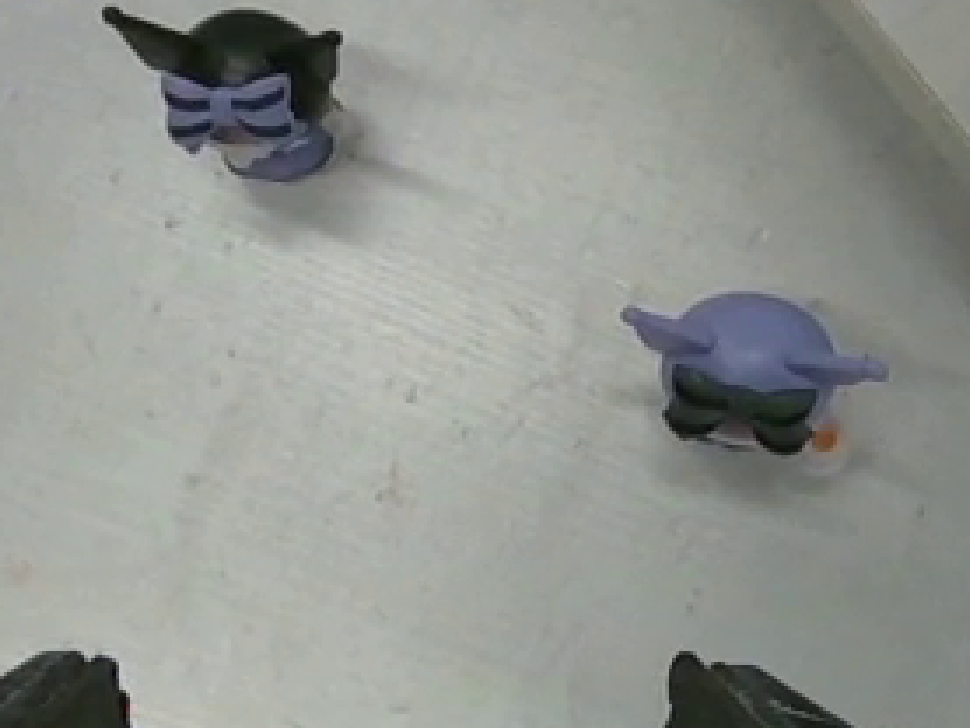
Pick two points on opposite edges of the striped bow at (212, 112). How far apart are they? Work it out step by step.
True size ≈ 2.8 cm
Edge pixels: (169, 112), (292, 112)
Size in pixels = 292 − 169 = 123 px
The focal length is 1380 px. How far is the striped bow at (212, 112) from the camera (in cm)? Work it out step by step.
Depth = focal length × true size / size in pixels = 1380 × 2.8 / 123 = 31.4 cm
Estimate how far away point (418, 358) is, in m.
0.35
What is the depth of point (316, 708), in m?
0.35
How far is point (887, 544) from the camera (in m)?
0.33
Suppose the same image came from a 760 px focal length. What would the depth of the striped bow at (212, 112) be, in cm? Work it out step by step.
Depth = focal length × true size / size in pixels = 760 × 2.8 / 123 = 17.3 cm
